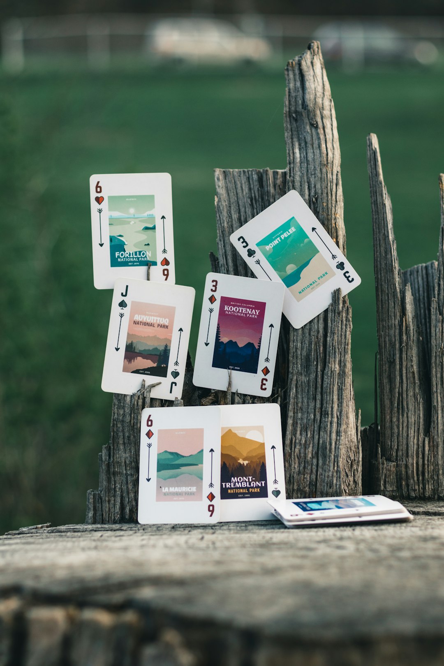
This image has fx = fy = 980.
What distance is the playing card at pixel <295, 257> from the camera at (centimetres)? It's roughly 77.7 cm from the lens.
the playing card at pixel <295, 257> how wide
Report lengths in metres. Approximately 0.063 m.
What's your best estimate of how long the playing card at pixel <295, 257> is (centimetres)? I'd say 8.8 cm.
